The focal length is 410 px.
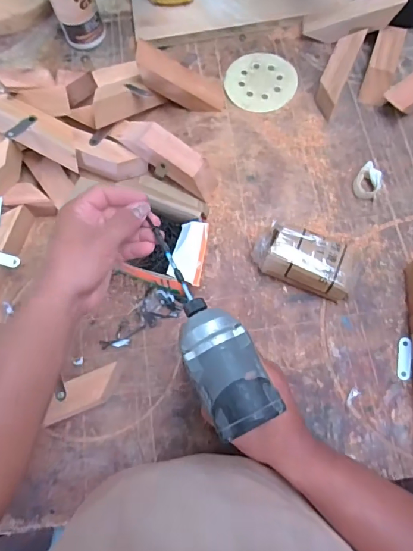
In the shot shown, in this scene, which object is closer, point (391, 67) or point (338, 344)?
point (338, 344)

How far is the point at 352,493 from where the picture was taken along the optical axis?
369 millimetres

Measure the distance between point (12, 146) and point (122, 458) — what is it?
18.38 inches

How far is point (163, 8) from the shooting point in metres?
0.740

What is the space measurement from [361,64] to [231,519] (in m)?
0.702

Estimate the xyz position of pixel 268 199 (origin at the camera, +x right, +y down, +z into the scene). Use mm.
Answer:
(95, -116, 633)

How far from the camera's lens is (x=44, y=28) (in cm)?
76.6

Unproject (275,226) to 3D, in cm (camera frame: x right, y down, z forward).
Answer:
(9.5, -6.8, 57.1)

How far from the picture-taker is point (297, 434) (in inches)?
15.00

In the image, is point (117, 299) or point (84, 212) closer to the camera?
point (84, 212)

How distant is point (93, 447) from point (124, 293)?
20.9cm

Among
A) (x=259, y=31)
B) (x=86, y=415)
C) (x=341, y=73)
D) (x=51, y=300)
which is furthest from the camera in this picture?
(x=259, y=31)

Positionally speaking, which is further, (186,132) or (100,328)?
(186,132)

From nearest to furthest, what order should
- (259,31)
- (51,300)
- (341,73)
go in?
(51,300), (341,73), (259,31)

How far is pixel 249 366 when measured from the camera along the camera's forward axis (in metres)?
0.328

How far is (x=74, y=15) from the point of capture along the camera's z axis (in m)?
0.679

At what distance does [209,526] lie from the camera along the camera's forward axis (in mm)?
290

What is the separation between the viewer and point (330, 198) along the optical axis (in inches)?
24.79

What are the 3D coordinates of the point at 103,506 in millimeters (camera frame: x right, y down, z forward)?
(-78, 177, 317)

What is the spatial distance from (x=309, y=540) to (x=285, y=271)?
0.342 metres

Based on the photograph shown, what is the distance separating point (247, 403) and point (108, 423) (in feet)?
0.995

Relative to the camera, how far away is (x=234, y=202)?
0.637m

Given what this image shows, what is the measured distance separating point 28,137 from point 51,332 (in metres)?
0.352
